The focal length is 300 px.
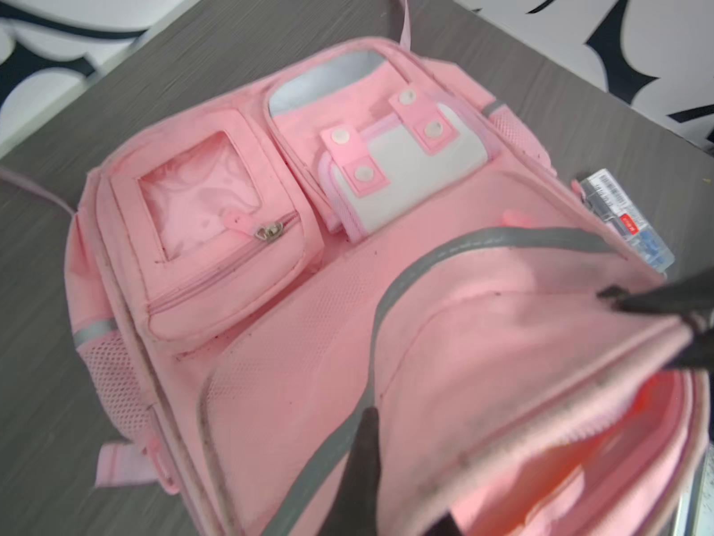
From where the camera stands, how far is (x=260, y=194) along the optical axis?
0.245 m

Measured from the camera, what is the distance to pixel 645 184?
35.3 cm

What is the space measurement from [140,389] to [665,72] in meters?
0.685

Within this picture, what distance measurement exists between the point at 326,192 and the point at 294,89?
0.127m

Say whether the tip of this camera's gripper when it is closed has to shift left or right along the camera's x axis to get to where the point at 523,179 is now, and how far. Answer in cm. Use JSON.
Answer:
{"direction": "right", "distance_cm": 11.5}

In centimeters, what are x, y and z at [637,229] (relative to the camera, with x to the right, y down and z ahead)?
(32.2, -4.1, 31.5)

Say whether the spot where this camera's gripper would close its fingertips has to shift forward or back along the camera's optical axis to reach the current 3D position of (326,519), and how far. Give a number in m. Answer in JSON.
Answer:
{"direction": "back", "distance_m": 0.034}

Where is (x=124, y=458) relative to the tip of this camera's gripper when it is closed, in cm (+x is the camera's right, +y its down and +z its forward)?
(-18.8, 9.1, 16.2)

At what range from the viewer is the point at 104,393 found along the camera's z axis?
21.8cm

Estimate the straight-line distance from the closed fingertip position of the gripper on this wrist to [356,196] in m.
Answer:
0.162

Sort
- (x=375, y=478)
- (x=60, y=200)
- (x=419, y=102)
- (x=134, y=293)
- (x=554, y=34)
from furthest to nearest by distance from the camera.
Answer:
(x=554, y=34), (x=60, y=200), (x=419, y=102), (x=134, y=293), (x=375, y=478)

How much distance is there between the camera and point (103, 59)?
37.1 centimetres

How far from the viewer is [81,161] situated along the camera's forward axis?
329 millimetres

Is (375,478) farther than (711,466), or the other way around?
(711,466)

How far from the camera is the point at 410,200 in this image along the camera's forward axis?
0.710 ft

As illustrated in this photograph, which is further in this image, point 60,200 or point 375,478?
point 60,200

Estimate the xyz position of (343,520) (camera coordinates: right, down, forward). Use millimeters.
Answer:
(-2, 45, 59)

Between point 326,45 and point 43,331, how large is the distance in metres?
0.405

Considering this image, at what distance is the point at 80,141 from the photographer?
0.336 m

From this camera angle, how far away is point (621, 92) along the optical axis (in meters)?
0.429

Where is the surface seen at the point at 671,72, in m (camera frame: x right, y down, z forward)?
(0.445, -0.259, 0.376)

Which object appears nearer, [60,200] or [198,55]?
[60,200]

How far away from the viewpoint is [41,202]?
313 mm

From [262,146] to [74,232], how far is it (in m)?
0.166

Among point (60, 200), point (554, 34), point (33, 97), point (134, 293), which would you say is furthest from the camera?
point (554, 34)

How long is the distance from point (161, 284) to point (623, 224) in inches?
17.85

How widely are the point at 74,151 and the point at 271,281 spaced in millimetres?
285
